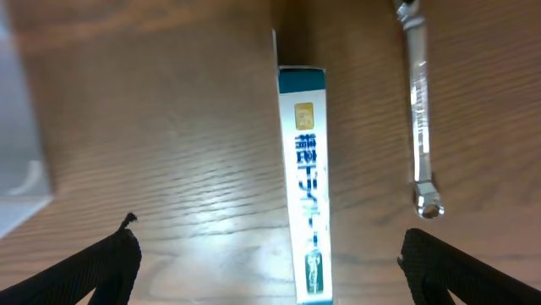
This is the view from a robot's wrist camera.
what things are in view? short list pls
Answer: slim printed box, wrench, pale object at left edge, black gripper fingers, wooden surface
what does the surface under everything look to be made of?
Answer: brown wood or wood-look laminate
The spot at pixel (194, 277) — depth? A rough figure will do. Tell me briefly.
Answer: Approximately 25 cm.
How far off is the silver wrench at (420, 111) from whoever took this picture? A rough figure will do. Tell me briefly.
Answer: Looks like 19 cm.
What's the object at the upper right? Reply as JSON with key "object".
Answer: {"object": "wrench"}
